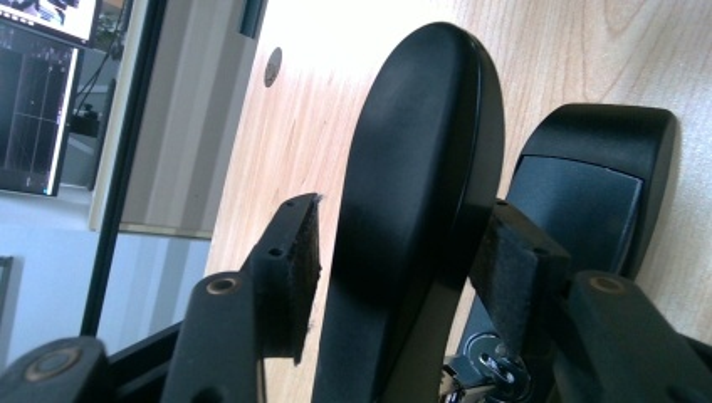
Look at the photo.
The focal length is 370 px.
the surface at (x=318, y=49) depth estimate: 35.3 cm
the surface at (x=73, y=151) depth estimate: 174.7 cm
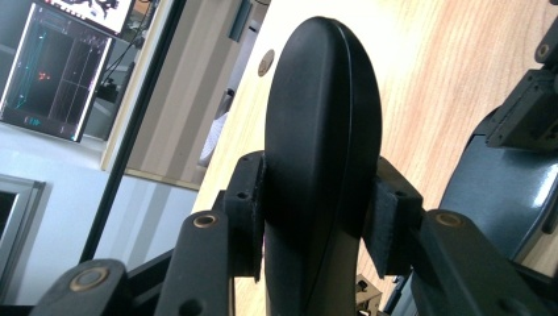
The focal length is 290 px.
the surface at (x=232, y=63) depth estimate: 158.3 cm
the surface at (x=37, y=173) depth estimate: 116.6 cm
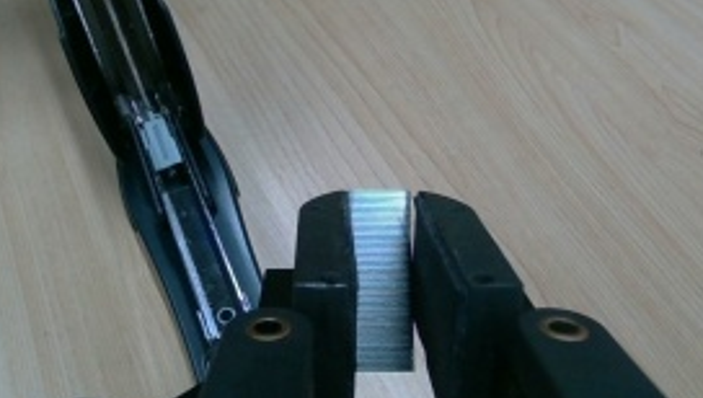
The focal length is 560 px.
the surface at (x=208, y=319) depth estimate: 22.3 cm
the surface at (x=531, y=135) depth estimate: 30.9 cm
